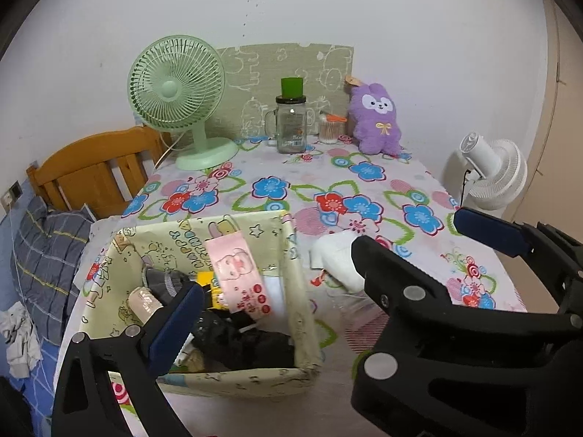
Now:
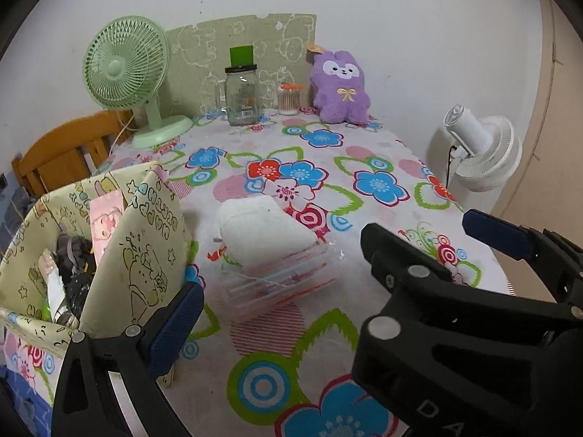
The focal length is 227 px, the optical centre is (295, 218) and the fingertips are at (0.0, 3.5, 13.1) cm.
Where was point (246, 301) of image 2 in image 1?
[360, 314]
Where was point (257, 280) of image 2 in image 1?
[365, 299]
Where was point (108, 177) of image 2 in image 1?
[227, 220]
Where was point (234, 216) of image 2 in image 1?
[338, 250]
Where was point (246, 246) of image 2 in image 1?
[353, 274]
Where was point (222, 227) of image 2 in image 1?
[328, 259]
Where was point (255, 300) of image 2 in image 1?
[366, 313]
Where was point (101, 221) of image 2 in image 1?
[226, 262]
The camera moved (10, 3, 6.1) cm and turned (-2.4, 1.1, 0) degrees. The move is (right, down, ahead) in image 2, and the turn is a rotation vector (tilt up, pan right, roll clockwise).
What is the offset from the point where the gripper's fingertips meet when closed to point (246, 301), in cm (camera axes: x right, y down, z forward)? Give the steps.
Same point in image 1: (360, 314)
Lens distortion: too large to triangulate
Depth by eye ≈ 16.8 cm
Right of the camera ≈ -3.9 cm
Down from the camera ≈ 6.5 cm
From the fingertips = (right, down, depth) − fingertips = (-3.9, 6.5, 16.8) − (0.0, 3.5, 13.1) = (-3.9, 3.0, 3.7) cm
If I closed now, would that point be between the fingertips? no
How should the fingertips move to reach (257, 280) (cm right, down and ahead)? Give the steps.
Same point in image 1: (365, 299)
Lens distortion: too large to triangulate
Depth by eye ≈ 17.1 cm
Right of the camera ≈ -3.0 cm
Down from the camera ≈ 4.9 cm
From the fingertips = (right, down, depth) − fingertips = (-3.0, 4.9, 17.1) − (0.0, 3.5, 13.1) = (-3.0, 1.4, 4.0) cm
If I closed now, would that point be between the fingertips? no
